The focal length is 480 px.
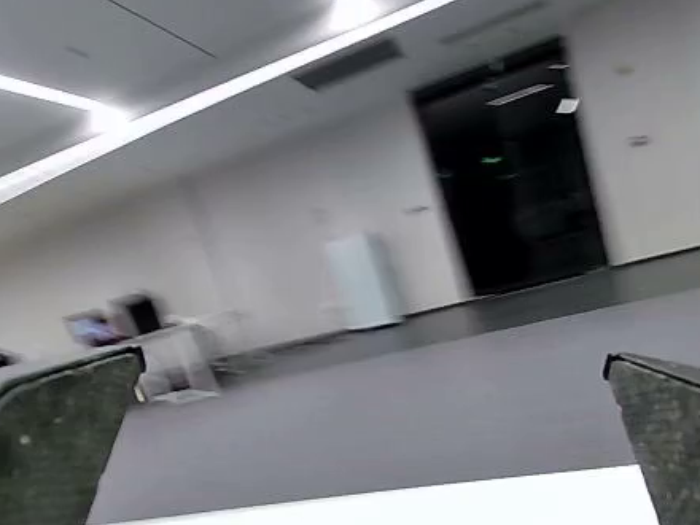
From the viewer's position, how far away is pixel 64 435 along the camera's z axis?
72 mm

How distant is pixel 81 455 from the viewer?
7.5cm

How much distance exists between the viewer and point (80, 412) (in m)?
0.076

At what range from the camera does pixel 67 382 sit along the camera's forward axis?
0.073 metres

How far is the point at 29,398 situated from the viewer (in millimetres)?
66

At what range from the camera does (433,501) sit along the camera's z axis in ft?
1.373

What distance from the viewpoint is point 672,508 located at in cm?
6.9

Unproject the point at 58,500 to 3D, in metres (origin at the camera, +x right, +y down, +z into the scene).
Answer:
(-0.043, 0.035, 0.069)

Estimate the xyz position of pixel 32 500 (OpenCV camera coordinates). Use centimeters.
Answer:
(-4.3, 3.2, 6.5)

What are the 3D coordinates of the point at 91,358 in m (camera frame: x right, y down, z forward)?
(-0.043, 0.016, 0.082)

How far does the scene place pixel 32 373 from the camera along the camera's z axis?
0.069m

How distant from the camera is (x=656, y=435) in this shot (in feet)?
0.241
